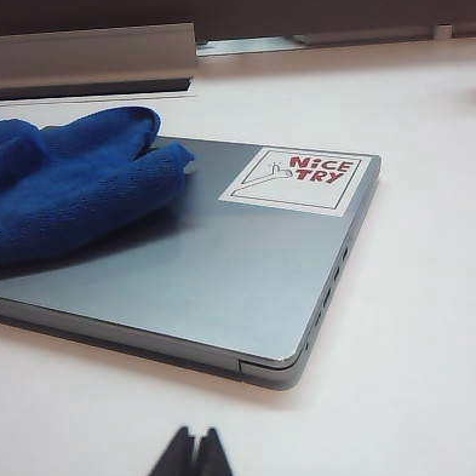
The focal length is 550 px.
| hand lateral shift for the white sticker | Right by 0.05 m. |
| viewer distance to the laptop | 0.31 m. |
